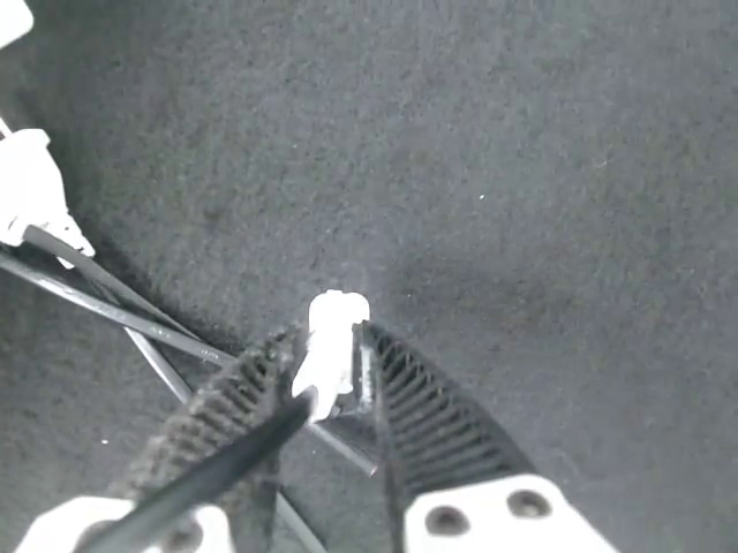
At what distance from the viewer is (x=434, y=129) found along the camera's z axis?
0.16 m

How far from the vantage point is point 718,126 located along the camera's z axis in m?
0.17

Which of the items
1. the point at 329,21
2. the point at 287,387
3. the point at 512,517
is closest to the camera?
the point at 512,517

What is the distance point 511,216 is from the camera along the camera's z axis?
6.62 inches

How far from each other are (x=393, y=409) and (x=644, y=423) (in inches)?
5.04

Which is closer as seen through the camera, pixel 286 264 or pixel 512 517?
pixel 512 517

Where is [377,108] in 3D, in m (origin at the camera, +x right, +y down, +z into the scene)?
(0.005, -0.049, 0.160)

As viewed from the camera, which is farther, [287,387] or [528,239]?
[528,239]

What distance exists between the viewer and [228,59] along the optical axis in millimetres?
156

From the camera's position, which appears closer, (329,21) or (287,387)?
(287,387)

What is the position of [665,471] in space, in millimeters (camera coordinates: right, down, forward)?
(108, 73, 188)

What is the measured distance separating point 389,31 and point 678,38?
89 millimetres

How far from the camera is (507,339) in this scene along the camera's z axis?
0.576ft

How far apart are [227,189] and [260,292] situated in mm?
34

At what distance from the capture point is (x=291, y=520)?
0.18 meters

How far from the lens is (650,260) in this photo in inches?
6.81

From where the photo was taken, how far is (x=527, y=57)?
0.522 feet

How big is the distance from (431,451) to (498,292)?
93mm

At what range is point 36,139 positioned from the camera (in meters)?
0.15

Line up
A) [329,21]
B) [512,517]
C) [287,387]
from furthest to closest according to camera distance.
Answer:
[329,21], [287,387], [512,517]

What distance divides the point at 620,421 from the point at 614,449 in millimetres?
11

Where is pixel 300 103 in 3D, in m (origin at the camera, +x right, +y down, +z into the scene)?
(-0.019, -0.050, 0.159)
